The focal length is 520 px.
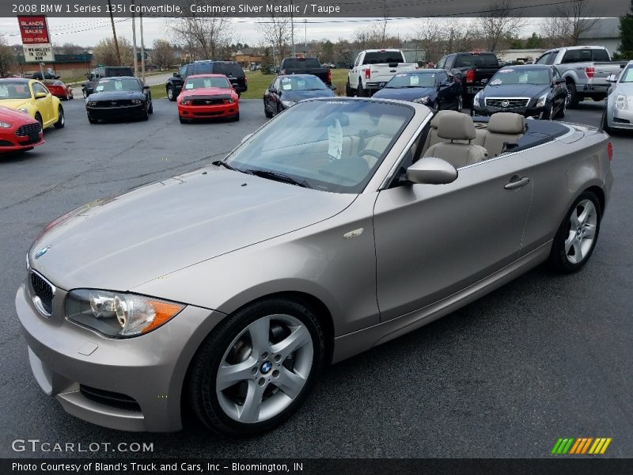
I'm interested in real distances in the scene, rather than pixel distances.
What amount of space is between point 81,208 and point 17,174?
275 inches

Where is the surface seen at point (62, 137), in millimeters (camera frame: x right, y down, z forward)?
(-6843, -2692, 14039)

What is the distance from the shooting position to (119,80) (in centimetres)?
1803

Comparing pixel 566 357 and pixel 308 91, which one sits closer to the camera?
pixel 566 357

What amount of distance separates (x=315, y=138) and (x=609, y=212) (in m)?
4.34

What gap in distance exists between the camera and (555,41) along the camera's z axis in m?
49.4

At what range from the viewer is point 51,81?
2939 centimetres

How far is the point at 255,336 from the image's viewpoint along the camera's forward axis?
2.34 meters

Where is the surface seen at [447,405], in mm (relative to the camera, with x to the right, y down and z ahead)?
(687, 882, 2736)

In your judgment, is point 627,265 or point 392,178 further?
point 627,265

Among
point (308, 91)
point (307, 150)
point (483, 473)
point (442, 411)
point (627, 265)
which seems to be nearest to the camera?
point (483, 473)

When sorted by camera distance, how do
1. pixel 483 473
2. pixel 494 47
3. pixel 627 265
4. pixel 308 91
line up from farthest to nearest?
1. pixel 494 47
2. pixel 308 91
3. pixel 627 265
4. pixel 483 473

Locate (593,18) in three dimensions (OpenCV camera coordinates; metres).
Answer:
(26.92, -21.23, 50.66)

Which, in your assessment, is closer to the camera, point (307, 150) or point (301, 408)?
point (301, 408)

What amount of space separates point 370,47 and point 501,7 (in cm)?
1371

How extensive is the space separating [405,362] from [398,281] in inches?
23.9

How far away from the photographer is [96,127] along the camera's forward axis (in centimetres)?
1616

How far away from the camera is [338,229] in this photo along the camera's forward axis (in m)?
2.56

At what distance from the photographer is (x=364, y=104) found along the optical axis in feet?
11.8

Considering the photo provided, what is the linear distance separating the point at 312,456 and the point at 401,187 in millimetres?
1453

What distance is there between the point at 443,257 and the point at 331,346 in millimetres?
870

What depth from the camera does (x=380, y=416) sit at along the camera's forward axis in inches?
105

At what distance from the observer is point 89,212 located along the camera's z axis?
307 centimetres
